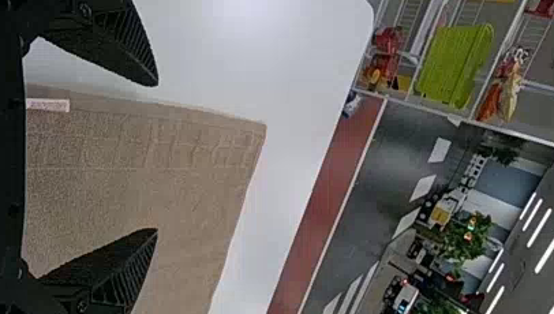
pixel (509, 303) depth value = 286.9 inches
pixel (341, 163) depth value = 110.2 inches
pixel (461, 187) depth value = 450.0 inches
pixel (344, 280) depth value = 185.0 inches
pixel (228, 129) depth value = 15.0 inches
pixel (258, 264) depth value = 23.3 inches
